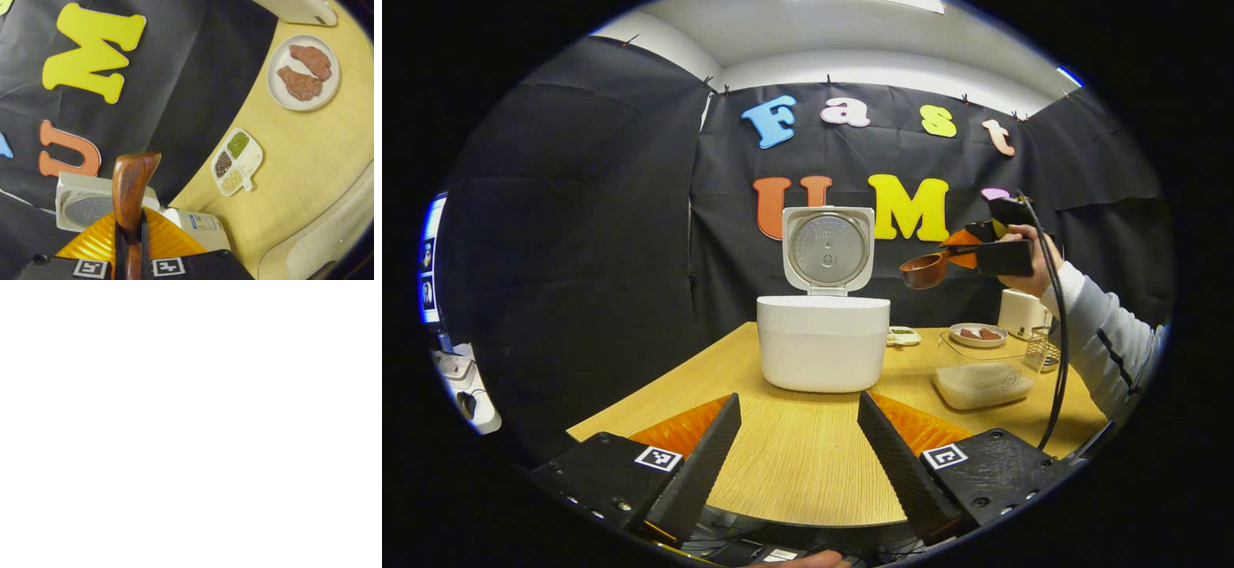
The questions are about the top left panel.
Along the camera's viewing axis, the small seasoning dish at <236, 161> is 46.0 cm out.
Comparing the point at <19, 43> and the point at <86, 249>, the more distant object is the point at <19, 43>.
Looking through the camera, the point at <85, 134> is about 55.9 cm away.
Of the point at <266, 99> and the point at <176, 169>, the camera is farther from the point at <176, 169>.
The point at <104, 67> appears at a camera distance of 48.8 cm.
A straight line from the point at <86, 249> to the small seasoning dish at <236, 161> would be 43.1 cm long.
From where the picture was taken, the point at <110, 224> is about 10.1 cm away.
